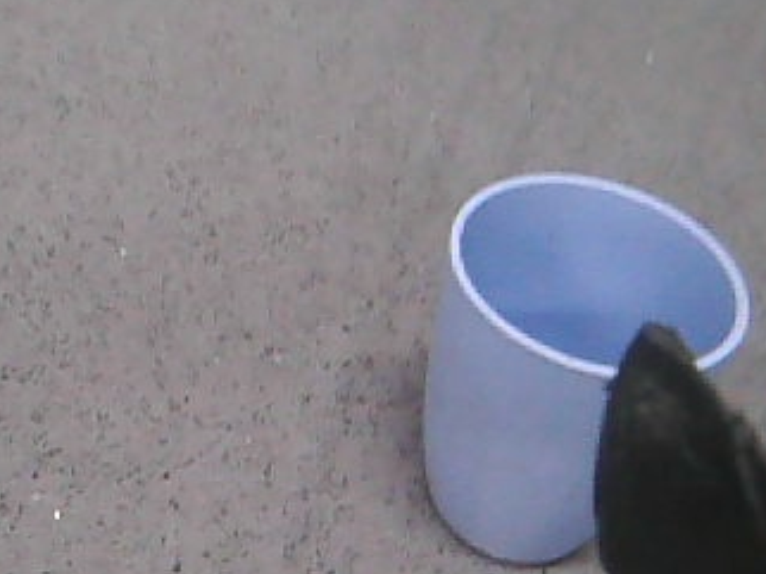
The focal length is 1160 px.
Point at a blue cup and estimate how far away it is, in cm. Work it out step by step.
Pixel: (569, 263)
Endpoints: (433, 494), (659, 200)
Span in the image = √((659 - 433)² + (494 - 200)²) = 371 px
Real span ≈ 11.4 cm
Distance = focal length · real span / span in the image = 1160 · 11.4 / 371 = 35.6 cm
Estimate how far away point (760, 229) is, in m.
0.502
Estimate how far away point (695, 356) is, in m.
0.311
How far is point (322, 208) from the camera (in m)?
0.487
